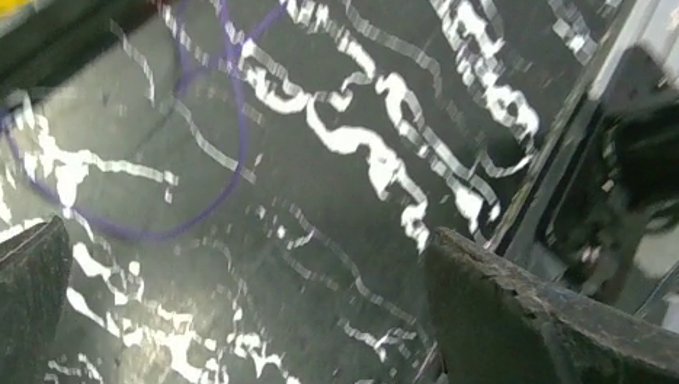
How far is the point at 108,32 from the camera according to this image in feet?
0.887

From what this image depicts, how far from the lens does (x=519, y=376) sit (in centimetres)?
10.2

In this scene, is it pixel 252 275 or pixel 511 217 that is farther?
pixel 511 217

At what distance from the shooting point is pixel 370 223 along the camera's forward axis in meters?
0.330

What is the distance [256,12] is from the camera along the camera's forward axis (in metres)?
0.318

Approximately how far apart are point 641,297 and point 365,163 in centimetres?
21.9

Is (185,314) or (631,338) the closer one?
(631,338)

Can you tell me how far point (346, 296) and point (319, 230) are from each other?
0.114 feet

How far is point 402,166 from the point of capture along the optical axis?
0.350 metres

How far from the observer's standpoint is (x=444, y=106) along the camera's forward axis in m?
0.377

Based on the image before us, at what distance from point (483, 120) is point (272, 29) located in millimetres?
146

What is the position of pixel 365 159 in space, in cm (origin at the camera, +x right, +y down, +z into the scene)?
(1.3, -1.8, 33.8)

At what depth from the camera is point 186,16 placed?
29.5cm

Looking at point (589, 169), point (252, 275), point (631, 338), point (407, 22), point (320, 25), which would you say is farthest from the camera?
point (589, 169)

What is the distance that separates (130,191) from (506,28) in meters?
0.275

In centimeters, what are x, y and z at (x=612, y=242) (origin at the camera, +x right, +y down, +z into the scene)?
(17.1, 3.1, 42.6)

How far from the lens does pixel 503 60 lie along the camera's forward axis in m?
0.414

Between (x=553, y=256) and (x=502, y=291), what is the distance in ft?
1.011

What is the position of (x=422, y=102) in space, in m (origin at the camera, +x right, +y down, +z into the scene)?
(0.046, -0.051, 0.368)

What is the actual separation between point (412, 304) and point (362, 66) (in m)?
0.130

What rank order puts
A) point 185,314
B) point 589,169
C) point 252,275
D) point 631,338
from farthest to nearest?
point 589,169, point 252,275, point 185,314, point 631,338

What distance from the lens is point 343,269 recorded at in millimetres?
316

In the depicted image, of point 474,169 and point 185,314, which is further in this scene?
point 474,169
